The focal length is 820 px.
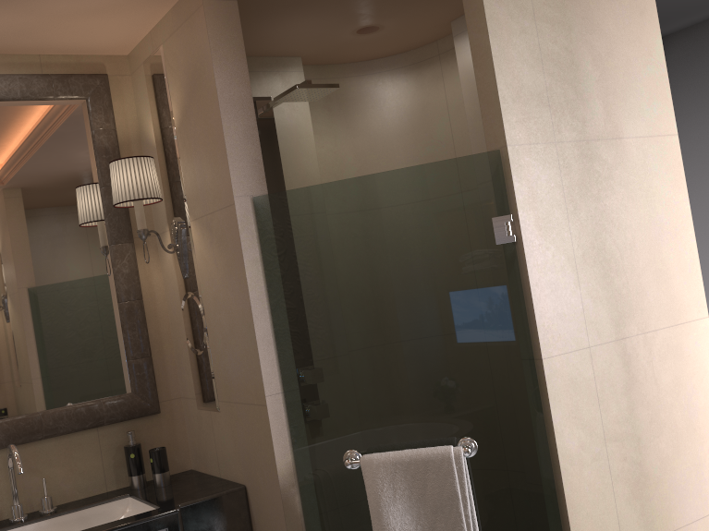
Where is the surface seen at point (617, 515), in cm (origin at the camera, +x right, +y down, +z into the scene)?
(80, 76, 252)

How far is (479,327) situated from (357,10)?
3.09m

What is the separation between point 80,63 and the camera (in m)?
3.09

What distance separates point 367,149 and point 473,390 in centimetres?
238

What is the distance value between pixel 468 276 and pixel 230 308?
3.40m

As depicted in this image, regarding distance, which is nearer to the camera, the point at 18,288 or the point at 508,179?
the point at 508,179

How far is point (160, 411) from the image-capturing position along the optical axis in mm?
3091

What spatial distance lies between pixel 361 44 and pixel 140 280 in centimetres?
142

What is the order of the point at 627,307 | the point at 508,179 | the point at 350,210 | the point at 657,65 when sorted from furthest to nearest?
the point at 350,210, the point at 657,65, the point at 627,307, the point at 508,179

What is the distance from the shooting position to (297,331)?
17.7 feet

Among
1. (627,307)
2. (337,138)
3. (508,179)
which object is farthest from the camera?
(337,138)

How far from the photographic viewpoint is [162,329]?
3151 millimetres

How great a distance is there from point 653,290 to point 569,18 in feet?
3.00

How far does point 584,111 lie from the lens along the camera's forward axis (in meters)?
2.63

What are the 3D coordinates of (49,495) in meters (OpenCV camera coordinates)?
(-1.08, 0.82, 2.86)

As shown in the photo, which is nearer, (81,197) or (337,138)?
(81,197)

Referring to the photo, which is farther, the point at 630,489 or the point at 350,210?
the point at 350,210

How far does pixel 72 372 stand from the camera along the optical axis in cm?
293

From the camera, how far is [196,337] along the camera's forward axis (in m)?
2.95

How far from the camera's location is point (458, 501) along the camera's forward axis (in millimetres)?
2389

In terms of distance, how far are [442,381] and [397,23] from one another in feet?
9.54

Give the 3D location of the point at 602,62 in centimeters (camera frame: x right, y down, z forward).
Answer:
(80, -66, 270)

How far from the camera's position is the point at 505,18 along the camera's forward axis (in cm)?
248
